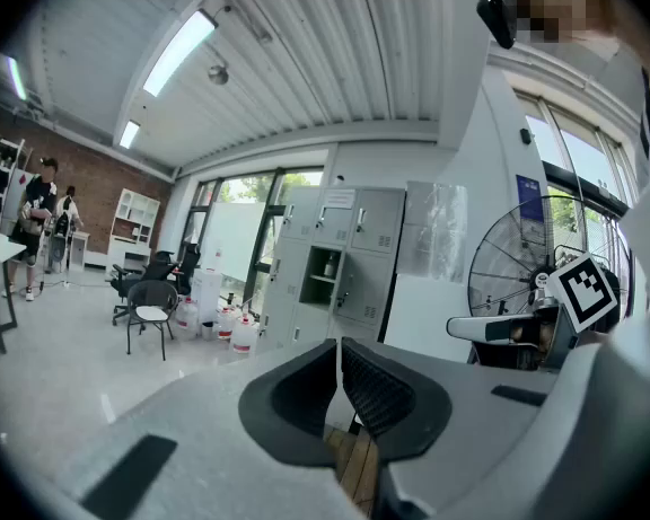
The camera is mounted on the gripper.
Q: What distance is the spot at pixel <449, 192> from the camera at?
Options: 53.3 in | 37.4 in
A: 37.4 in
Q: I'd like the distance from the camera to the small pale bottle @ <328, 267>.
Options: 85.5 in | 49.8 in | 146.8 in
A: 49.8 in
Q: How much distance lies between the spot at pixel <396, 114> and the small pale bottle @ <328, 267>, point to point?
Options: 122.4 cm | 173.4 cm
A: 173.4 cm
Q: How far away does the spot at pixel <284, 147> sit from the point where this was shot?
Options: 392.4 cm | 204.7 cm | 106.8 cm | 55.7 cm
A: 204.7 cm
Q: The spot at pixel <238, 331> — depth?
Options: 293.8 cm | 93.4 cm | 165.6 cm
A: 165.6 cm
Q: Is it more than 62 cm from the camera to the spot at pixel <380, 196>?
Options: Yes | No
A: Yes
